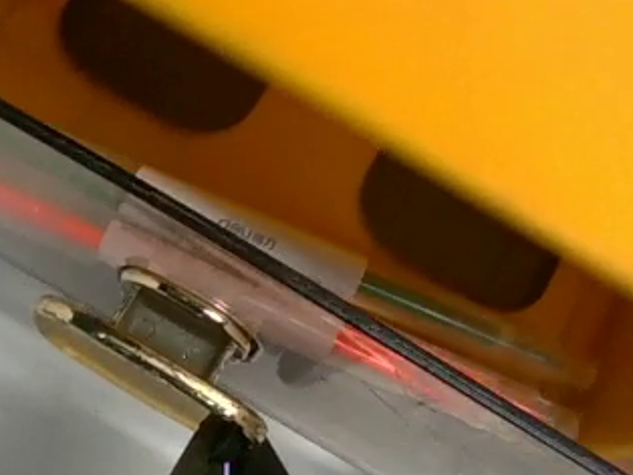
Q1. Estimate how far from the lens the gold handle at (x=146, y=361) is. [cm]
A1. The depth is 12.9cm.

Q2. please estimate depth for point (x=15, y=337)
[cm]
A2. Somewhere near 22.8cm.

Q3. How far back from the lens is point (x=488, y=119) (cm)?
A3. Maybe 10.9cm.

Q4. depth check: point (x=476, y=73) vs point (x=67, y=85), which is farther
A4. That would be point (x=67, y=85).

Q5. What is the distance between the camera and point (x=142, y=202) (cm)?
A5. It's about 12.3cm away.

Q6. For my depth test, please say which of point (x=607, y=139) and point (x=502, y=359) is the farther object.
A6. Looks like point (x=502, y=359).

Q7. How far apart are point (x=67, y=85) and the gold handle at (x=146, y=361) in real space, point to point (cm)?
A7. I'd say 8.3cm.

